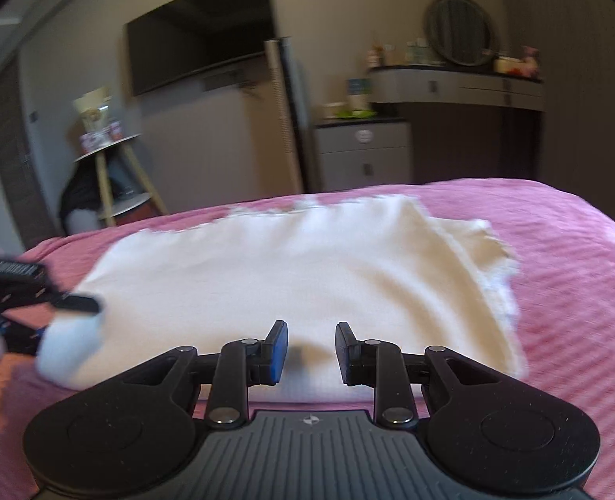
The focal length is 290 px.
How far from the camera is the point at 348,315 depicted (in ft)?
0.627

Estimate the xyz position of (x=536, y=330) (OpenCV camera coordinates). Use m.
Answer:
(0.170, 0.058, 0.163)

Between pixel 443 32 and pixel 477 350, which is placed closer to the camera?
pixel 477 350

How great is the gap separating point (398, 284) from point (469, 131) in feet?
5.189

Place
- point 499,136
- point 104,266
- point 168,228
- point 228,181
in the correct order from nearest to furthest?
point 104,266 → point 168,228 → point 499,136 → point 228,181

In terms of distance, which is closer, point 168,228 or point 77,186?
point 168,228

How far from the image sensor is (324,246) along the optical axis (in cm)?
28.1

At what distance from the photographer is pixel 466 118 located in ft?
4.341

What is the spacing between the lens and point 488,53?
42.76 inches

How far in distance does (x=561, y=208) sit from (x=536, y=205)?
47 mm

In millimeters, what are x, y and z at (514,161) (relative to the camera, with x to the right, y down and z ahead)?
(1190, -524, 1326)

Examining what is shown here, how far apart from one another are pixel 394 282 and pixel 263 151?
5.234 feet

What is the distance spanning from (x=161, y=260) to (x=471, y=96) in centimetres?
130.9

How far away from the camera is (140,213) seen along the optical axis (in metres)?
1.669

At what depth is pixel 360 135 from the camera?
3.817ft

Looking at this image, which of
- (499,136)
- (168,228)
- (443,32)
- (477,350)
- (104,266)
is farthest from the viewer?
(499,136)

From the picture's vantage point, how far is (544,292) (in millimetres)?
190

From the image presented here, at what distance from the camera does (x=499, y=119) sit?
1299mm

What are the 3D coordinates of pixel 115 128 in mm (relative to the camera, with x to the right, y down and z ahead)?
(-1108, -710, 1317)

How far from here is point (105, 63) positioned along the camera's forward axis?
1.327 m

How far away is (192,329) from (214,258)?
0.112 meters

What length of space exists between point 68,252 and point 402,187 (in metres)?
0.620

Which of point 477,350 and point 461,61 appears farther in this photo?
point 461,61
